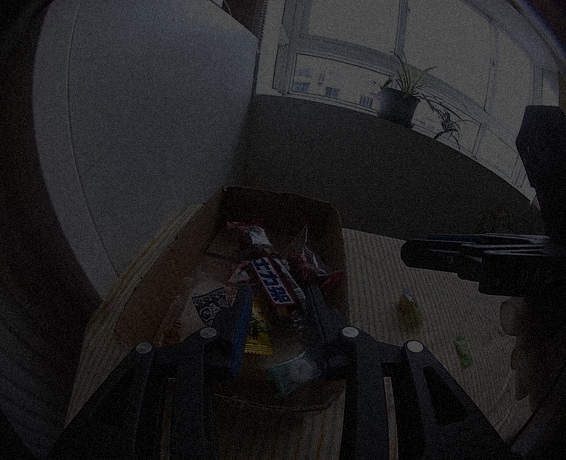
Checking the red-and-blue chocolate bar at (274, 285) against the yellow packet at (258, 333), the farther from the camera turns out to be the red-and-blue chocolate bar.
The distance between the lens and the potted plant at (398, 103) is 54.4 cm.
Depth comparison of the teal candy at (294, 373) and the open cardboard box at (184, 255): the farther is the open cardboard box.
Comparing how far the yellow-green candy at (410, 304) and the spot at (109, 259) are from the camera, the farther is the yellow-green candy at (410, 304).
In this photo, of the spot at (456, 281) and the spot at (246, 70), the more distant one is the spot at (246, 70).
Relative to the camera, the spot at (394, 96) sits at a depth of 53.8 cm.
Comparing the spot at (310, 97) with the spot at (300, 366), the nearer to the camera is the spot at (300, 366).
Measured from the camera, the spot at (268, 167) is 73.6 cm away.
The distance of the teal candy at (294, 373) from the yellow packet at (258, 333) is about 4.0 cm.
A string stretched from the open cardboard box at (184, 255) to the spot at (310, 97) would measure 133.0 cm.
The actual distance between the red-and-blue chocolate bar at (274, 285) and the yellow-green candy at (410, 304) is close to 17.8 cm.
